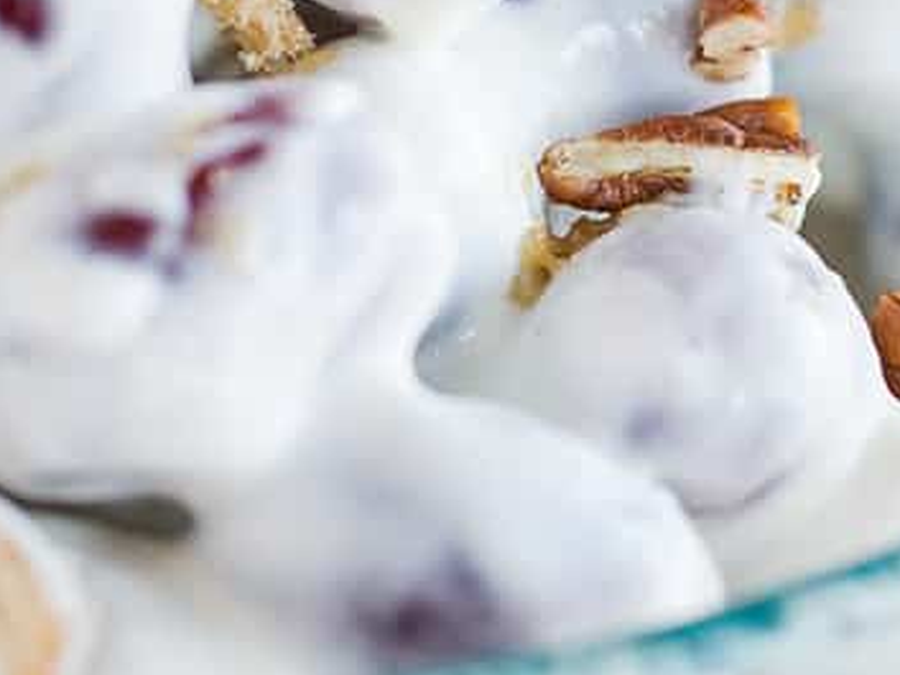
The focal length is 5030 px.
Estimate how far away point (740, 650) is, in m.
0.239
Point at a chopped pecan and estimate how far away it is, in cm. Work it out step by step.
Pixel: (689, 161)
Endpoints: (536, 171), (814, 149)
Span in pixels = √((814 − 536)² + (171 − 149)²) = 279 px
Real span ≈ 1.5 cm
Distance = focal length × real span ÷ span in pixels = 5030 × 1.5 ÷ 279 = 27.0 cm
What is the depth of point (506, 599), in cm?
24.8
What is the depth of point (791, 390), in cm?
25.8
